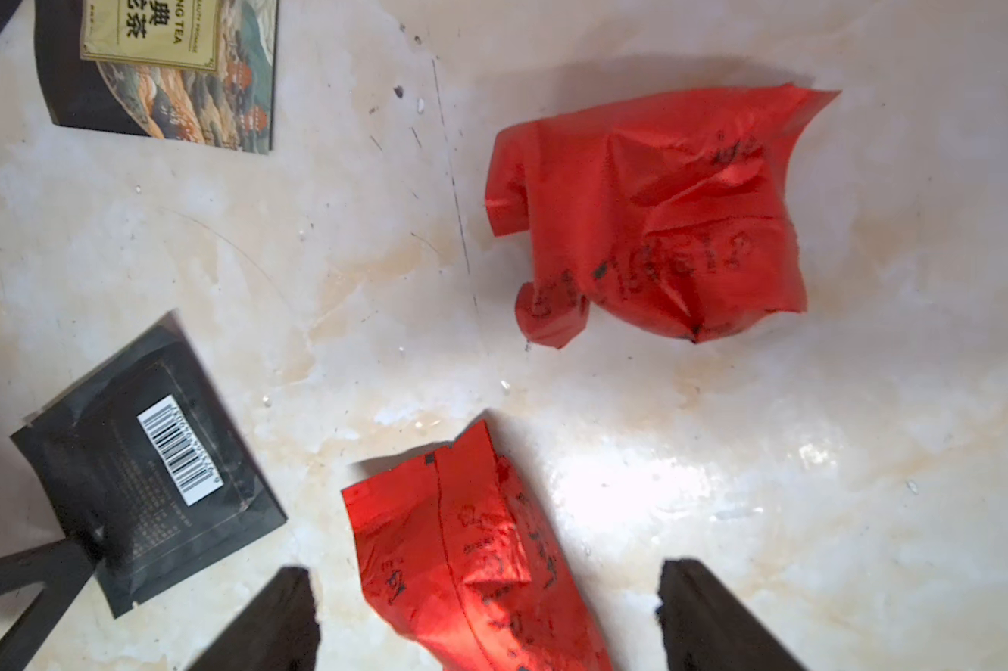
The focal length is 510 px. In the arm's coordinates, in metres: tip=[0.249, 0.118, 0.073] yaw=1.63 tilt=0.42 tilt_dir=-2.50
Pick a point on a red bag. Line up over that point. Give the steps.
Red bag: pixel (461, 563)
Where the gripper would land: (536, 464)
Gap right in the picture ≈ -0.017 m
Gap up in the picture ≈ -0.019 m
Picture right, in the arm's axes = (cos(yaw), sin(yaw)) = (cos(1.63), sin(1.63)) = (-0.059, 0.998)
Picture up, in the arm's axes = (-sin(yaw), cos(yaw)) = (-0.998, -0.059)
Move = gap right × picture right + gap up × picture up = -0.017 × (-0.059, 0.998) + (-0.019) × (-0.998, -0.059) = (0.020, -0.016) m
Goal = tip + move = (0.249, 0.118) + (0.020, -0.016) = (0.269, 0.102) m
Length of the move = √(0.020² + (-0.016)²) = 0.026 m
Lined up already (within 0.02 m)? 0.026 ≥ 0.02, so no
